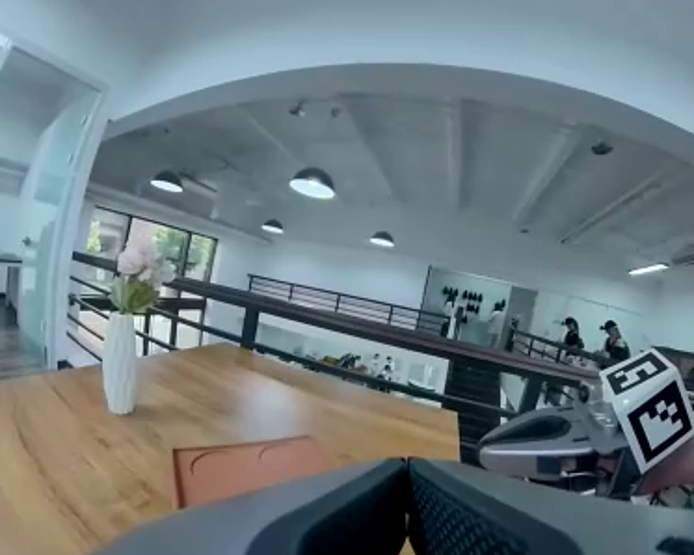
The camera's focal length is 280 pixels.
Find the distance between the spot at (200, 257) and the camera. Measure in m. ~6.670 metres
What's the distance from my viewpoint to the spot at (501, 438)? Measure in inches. ~8.7 inches
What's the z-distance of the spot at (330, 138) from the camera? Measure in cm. ~465.2 centimetres
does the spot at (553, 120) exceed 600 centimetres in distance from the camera no
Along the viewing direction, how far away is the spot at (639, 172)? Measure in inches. ~98.3 inches
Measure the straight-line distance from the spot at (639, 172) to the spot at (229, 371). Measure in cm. ~486.4 centimetres
